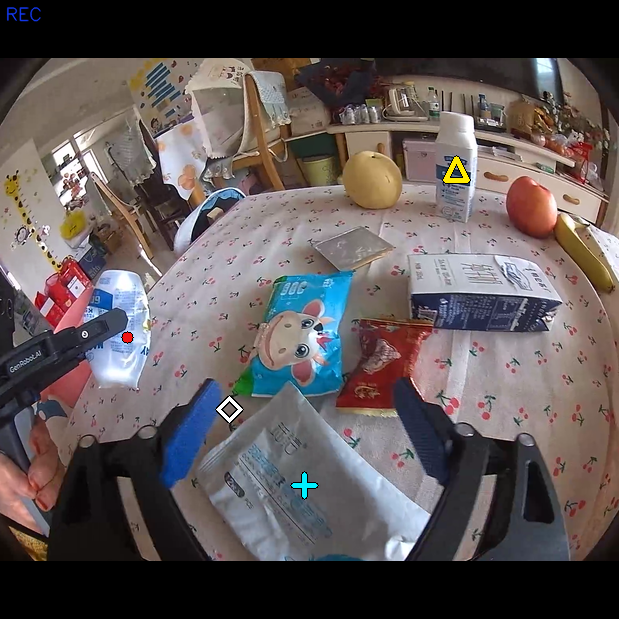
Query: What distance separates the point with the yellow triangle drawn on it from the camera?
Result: 0.201 metres
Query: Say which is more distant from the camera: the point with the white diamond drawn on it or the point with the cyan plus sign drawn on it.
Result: the point with the white diamond drawn on it
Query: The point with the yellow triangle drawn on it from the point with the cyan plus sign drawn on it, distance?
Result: 0.314 metres
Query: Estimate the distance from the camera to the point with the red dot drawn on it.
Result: 0.144 metres
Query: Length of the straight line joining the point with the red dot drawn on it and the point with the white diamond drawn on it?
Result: 0.096 metres
